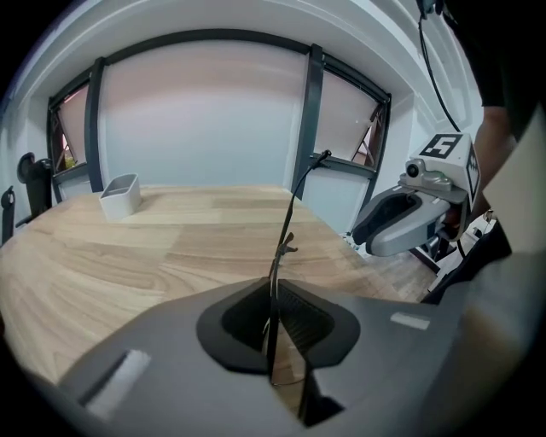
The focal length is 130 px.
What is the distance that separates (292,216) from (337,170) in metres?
0.962

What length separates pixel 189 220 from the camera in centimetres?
25.6

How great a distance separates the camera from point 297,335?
69 millimetres

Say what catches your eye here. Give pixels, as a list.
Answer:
- small white tray [120,195]

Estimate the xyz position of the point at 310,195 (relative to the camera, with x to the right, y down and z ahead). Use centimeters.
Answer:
(34.0, -19.7, 109.9)

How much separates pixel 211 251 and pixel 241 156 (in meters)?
0.834

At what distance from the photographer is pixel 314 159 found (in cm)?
88.5

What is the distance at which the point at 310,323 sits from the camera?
0.059 m

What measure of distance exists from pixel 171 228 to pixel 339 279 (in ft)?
1.033

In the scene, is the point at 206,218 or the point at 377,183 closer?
the point at 206,218

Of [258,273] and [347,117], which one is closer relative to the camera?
[258,273]

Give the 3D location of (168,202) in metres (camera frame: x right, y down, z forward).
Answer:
(-0.310, -0.044, 0.322)

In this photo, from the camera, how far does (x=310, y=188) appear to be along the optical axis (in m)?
1.066

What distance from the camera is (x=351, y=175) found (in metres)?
1.108

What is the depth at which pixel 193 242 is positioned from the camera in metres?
0.197

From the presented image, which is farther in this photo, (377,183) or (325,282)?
(377,183)

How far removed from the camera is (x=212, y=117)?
681 millimetres

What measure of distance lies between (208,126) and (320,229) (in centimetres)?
93.1
